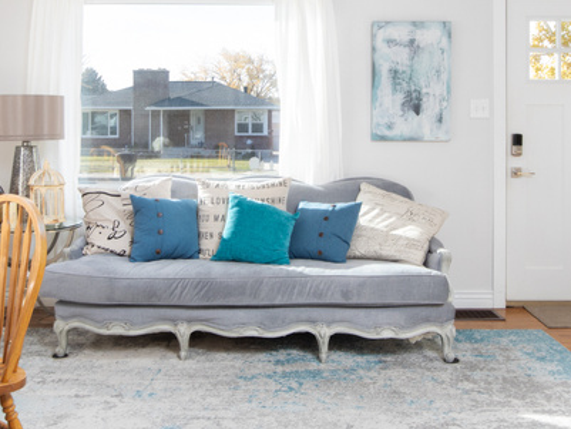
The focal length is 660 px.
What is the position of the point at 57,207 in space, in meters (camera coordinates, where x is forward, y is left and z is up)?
(4.37, 1.50, 0.06)

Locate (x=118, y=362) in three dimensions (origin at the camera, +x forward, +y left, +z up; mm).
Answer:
(3576, 873, -754)

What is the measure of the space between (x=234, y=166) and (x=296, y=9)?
1.18m

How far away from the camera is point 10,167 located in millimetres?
4543

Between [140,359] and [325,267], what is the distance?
1105mm

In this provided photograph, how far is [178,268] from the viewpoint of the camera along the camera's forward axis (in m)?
3.66

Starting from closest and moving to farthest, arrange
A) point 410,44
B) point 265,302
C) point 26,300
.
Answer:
point 26,300
point 265,302
point 410,44

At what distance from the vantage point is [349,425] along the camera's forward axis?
2.88 metres

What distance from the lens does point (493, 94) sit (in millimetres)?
4489

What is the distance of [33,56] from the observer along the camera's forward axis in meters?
4.40

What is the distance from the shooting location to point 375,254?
393cm

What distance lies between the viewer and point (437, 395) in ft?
10.4

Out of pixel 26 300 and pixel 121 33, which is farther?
pixel 121 33

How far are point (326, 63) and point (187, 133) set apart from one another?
1105 mm

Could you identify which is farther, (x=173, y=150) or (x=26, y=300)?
(x=173, y=150)

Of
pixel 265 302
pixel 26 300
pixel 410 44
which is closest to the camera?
pixel 26 300

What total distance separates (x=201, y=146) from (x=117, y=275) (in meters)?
1.36

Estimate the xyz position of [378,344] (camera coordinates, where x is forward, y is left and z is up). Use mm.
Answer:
(3874, -525, -715)

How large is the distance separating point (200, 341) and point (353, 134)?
1710mm

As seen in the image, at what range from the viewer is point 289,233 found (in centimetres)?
387

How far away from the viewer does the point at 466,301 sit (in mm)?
4666

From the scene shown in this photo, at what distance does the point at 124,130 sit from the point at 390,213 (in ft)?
6.46
